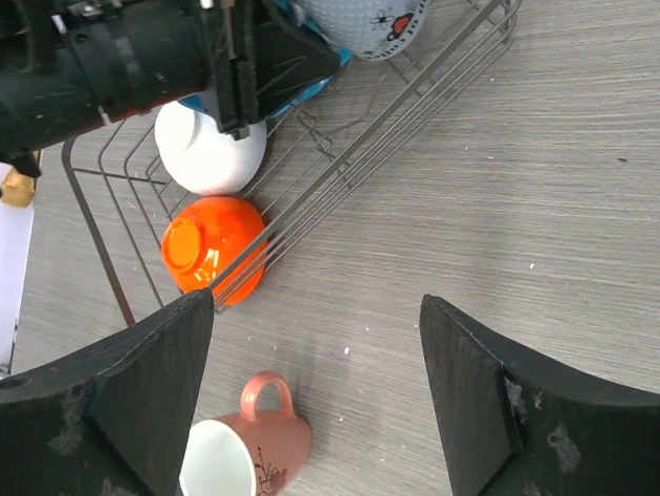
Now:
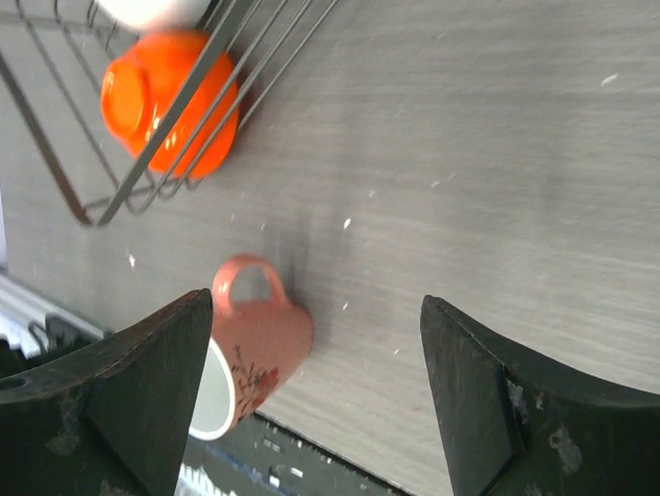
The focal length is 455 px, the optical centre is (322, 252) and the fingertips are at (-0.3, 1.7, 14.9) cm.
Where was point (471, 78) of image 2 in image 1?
[442, 254]
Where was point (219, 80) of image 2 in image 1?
[254, 233]
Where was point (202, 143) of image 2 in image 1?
[235, 277]
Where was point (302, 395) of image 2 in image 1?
out of view
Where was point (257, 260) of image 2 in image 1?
[276, 377]
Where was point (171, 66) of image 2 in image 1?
[220, 223]
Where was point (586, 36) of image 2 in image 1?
[515, 237]
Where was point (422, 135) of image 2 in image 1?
[407, 289]
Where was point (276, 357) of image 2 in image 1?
[285, 459]
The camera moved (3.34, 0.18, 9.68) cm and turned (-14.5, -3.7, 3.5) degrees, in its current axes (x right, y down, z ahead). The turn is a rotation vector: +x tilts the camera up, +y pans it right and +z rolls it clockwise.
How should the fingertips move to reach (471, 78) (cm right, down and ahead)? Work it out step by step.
Match in image 1: (442, 254)
Lens distortion: small
Corrected for the turn = (442, 254) rotated by (14.5, 3.7, -3.5) degrees = (475, 127)
Disparity in y = 127 - 78 = 49 px
Pixels from centre = 127 - 252 = -125 px
Depth = (focal length * move down - pixels from centre * move ahead) / disparity = (455 * 0.18 - (-125) * 9.68) / 49 = (81.9 - (-1210)) / 49 = 1291.9 / 49 = 26.4 cm
Right of the camera = (x - centre x) * depth / focal length = (471 - 322) * 26.4 / 455 = 8.6 cm
Down from the camera = (y - centre y) * depth / focal length = (78 - 252) * 26.4 / 455 = -10.1 cm
Offset = (right, down, depth) - fingertips = (8.6, -10.1, 26.4) - (-0.3, 1.7, 14.9) = (8.9, -11.8, 11.5) cm
Between the fingers? no
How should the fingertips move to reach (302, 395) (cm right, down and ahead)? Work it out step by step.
Match in image 1: out of view, so can't triangulate
Depth: about 37.9 cm
Right of the camera = (x - centre x) * depth / focal length = (302 - 322) * 37.9 / 455 = -1.7 cm
Down from the camera = (y - centre y) * depth / focal length = (395 - 252) * 37.9 / 455 = 11.9 cm
Offset = (right, down, depth) - fingertips = (-1.7, 11.9, 37.9) - (-0.3, 1.7, 14.9) = (-1.4, 10.2, 23.0) cm
Between the fingers? no
